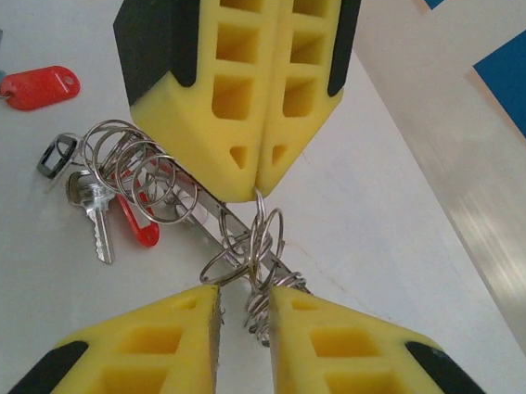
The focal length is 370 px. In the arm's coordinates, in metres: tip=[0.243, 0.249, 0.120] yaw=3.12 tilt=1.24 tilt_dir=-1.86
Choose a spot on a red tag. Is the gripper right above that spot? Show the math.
Red tag: pixel (37, 88)
Going straight down, the gripper lands at: (93, 367)
Error right in the image ≈ -0.072 m
Error up in the image ≈ 0.134 m
Image right, in the arm's axes = (cos(yaw), sin(yaw)) = (cos(3.12), sin(3.12)) = (-1.000, 0.022)
Image up, in the arm's axes = (-sin(yaw), cos(yaw)) = (-0.022, -1.000)
Move = error right × image right + error up × image up = -0.072 × (-1.000, 0.022) + 0.134 × (-0.022, -1.000) = (0.069, -0.136) m
New position = tip + move = (0.243, 0.249) + (0.069, -0.136) = (0.312, 0.113) m
Distance to move = √(0.069² + (-0.136)²) = 0.153 m
Lined up (within 0.02 m)? 0.153 ≥ 0.02, so no
